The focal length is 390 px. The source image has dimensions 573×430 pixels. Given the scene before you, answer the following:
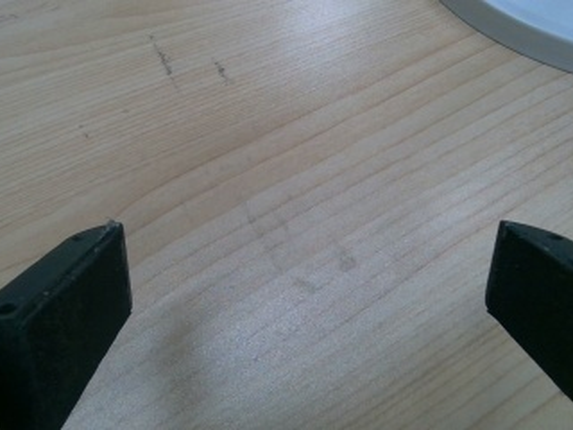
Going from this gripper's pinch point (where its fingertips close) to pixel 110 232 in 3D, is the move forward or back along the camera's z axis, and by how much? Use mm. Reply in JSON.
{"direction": "back", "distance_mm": 30}

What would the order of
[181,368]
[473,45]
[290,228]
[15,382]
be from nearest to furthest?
[15,382] → [181,368] → [290,228] → [473,45]

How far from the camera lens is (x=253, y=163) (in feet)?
0.495

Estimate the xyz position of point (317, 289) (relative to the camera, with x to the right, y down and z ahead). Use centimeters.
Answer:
(1.0, 2.4, 12.8)

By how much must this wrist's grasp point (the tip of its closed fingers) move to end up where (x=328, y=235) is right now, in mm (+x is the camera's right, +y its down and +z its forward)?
(11, 0, 24)

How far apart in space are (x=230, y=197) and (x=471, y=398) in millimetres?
99

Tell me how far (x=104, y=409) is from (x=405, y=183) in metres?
0.125

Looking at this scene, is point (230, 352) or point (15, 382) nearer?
point (15, 382)

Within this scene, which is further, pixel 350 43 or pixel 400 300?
pixel 350 43

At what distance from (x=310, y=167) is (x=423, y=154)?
44 millimetres

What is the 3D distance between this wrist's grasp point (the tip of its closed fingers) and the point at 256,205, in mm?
34

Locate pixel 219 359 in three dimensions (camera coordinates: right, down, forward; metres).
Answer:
(-0.021, 0.044, 0.118)

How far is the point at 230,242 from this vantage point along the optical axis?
0.135m

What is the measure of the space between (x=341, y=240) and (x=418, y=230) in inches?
1.08

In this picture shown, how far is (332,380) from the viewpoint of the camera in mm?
116

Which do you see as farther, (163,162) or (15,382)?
(163,162)

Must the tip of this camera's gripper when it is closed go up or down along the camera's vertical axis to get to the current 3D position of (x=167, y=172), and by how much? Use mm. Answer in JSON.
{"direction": "up", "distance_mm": 24}

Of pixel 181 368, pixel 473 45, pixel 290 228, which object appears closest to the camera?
pixel 181 368

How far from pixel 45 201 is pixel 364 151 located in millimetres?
124

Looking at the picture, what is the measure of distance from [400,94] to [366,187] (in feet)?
0.165

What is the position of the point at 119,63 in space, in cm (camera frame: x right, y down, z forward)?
(-7.8, -7.0, 17.6)

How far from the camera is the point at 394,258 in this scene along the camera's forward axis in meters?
0.134

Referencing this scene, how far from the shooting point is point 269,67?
17.5 cm

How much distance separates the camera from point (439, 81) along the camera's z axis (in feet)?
0.564

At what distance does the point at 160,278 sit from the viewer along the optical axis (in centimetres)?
12.9

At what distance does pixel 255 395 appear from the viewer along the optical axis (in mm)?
113

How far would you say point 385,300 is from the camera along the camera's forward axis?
0.127 m
